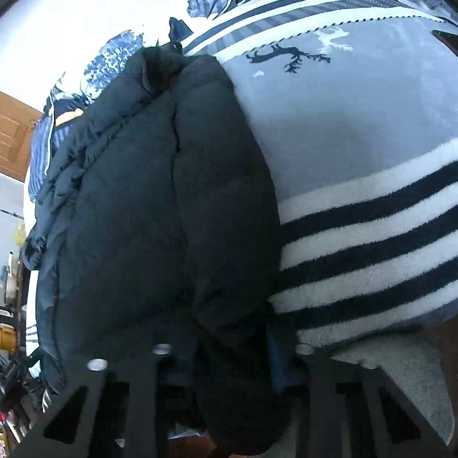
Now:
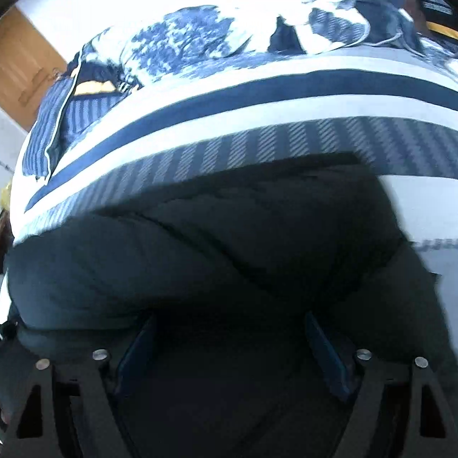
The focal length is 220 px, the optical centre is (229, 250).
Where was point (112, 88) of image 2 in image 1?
[82, 112]
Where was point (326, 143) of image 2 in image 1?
hidden
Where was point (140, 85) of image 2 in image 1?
hidden
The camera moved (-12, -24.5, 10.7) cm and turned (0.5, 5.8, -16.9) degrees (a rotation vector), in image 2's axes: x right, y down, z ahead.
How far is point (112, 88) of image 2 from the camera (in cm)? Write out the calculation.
Match in image 1: (82, 112)
Lens distortion: too large to triangulate
Estimated depth ≈ 51.5 cm
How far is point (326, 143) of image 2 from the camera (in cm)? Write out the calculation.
Match in image 1: hidden, so can't triangulate
Estimated depth ≈ 19.6 cm
